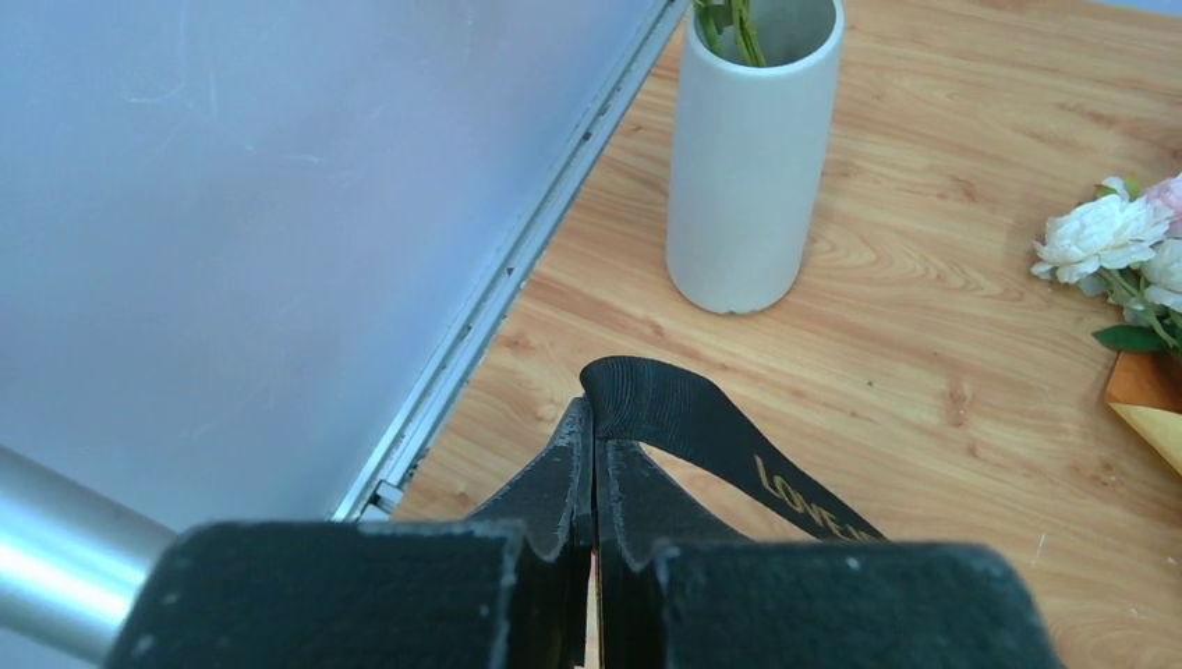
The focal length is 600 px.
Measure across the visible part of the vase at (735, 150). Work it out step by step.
Actual span ≈ 8.4 cm
Edge pixels: (672, 143), (824, 162)
Apparent span = √((824 - 672)² + (162 - 143)²) = 153 px
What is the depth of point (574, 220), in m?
0.501
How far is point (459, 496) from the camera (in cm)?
41.8
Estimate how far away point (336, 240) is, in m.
0.369
